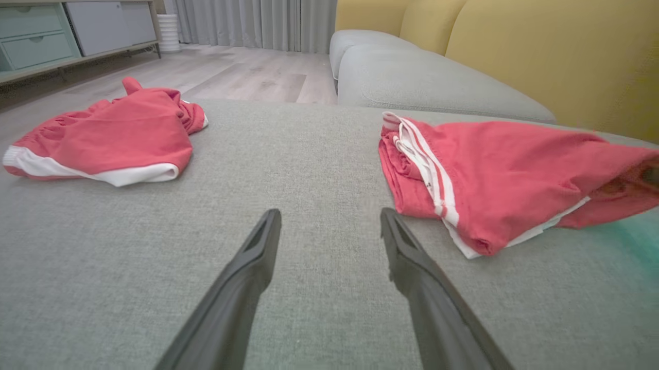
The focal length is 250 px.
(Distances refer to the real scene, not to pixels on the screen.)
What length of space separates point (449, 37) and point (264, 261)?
1832 millimetres

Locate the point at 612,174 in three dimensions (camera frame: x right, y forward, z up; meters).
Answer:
(0.222, 0.187, 0.017)

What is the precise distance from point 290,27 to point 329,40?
51.1 cm

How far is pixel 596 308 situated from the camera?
155 millimetres

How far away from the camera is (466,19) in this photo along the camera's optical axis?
1248 mm

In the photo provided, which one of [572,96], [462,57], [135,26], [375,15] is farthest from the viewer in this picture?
[375,15]

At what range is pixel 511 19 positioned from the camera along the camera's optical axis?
922mm

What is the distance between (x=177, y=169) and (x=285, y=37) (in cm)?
364.9

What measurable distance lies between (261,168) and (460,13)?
163.8cm

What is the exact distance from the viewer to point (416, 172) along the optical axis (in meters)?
0.218

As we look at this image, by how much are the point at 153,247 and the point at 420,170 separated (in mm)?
210

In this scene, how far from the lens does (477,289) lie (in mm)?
160

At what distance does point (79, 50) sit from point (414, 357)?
2.460m

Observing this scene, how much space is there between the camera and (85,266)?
0.507 feet

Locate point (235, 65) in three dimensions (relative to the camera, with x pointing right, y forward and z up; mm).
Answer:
(-891, 2347, 1248)

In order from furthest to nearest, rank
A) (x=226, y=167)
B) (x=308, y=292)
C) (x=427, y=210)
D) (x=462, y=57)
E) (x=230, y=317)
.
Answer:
1. (x=462, y=57)
2. (x=226, y=167)
3. (x=427, y=210)
4. (x=308, y=292)
5. (x=230, y=317)

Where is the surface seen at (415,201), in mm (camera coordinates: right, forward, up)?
(67, 198, -3)

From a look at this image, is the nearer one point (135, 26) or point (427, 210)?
point (427, 210)

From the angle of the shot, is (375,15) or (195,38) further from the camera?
(195,38)

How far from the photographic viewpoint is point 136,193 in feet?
0.667

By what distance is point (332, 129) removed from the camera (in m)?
0.317

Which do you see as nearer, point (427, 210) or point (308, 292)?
point (308, 292)

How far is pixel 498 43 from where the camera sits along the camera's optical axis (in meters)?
0.993
